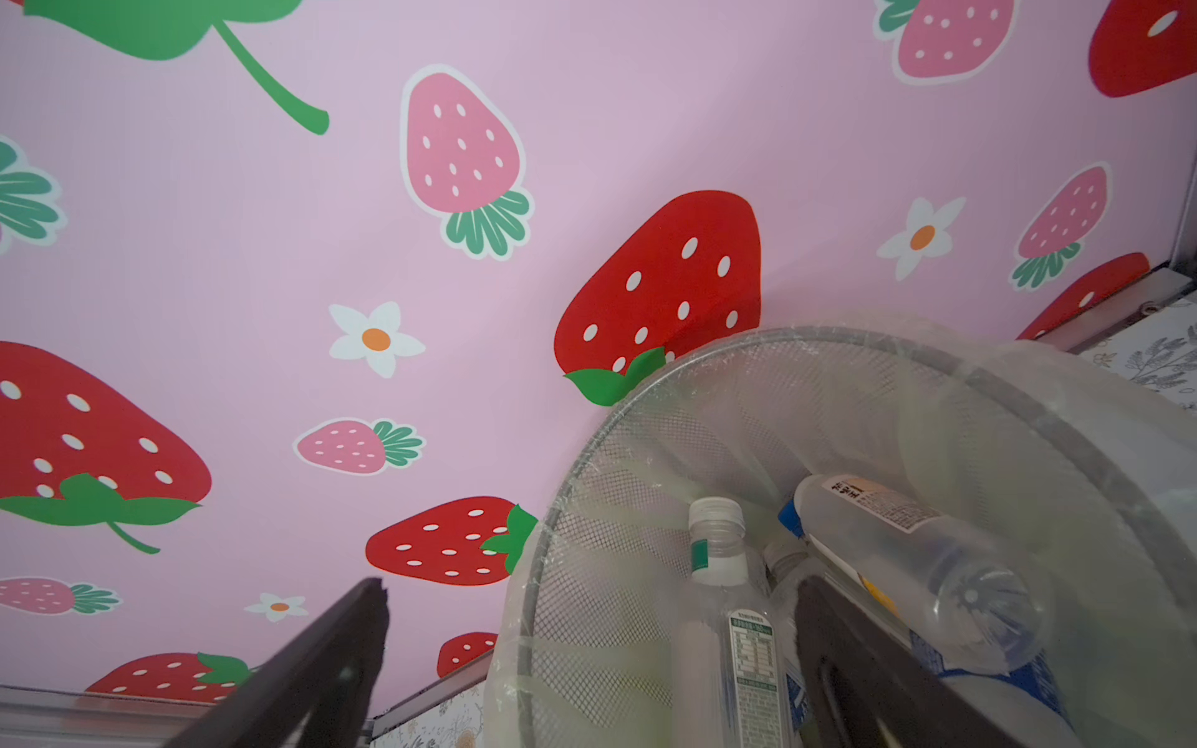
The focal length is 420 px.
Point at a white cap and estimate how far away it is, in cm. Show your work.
Pixel: (708, 510)
Edge pixels: (689, 511), (742, 513)
Apparent span = √((742 − 689)² + (513 − 511)²) = 53 px
Physical span ≈ 3.9 cm
Distance = focal length × physical span / apparent span = 420 × 3.9 / 53 = 30.9 cm
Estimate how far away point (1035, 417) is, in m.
0.145
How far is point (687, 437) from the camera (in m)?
0.292
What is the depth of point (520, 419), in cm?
37.1
